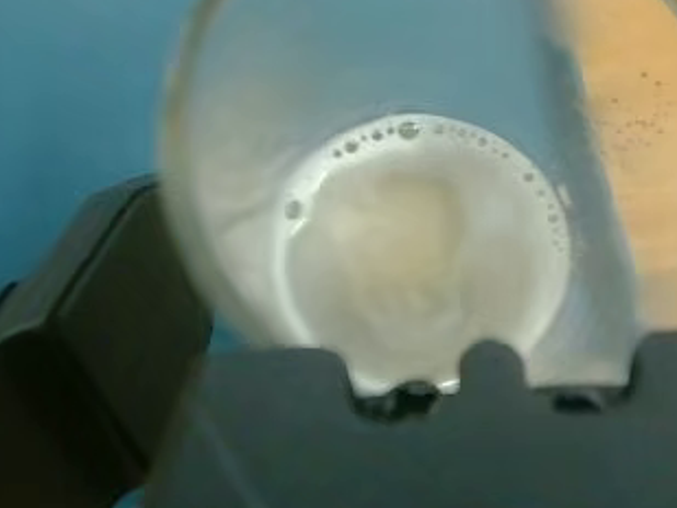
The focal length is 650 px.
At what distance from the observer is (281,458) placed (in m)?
0.05

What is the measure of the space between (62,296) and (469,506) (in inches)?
2.20

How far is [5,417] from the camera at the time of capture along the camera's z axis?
7.9 cm

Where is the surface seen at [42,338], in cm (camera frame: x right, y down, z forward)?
(-3.2, 0.9, 8.0)

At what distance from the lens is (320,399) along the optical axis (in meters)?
0.06

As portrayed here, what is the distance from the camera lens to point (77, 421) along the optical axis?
0.09 meters

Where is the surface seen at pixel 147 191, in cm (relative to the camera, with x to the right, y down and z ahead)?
(-2.7, -0.9, 10.2)

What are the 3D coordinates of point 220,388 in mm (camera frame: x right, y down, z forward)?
(-10, 11, 60)

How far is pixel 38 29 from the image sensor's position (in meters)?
0.17

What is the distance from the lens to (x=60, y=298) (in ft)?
0.27

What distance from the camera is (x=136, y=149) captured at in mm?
160

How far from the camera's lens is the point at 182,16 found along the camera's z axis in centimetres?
16.9

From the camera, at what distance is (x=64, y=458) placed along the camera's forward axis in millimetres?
87
